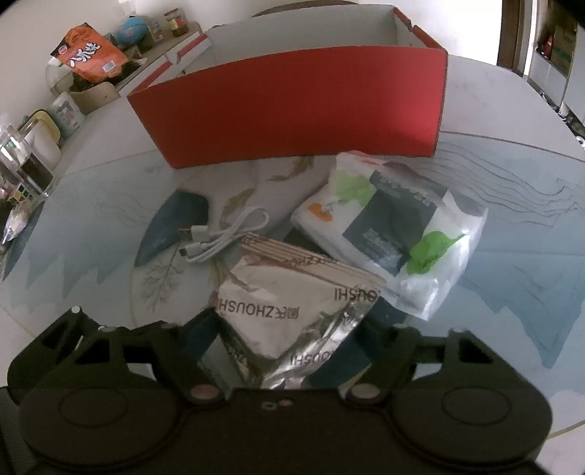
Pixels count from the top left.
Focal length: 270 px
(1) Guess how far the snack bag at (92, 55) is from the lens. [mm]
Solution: 469
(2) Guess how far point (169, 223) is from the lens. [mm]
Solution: 242
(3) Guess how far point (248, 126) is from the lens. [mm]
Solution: 223
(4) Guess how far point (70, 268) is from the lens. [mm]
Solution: 250
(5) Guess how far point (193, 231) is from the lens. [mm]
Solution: 207
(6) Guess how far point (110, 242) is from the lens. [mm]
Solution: 252
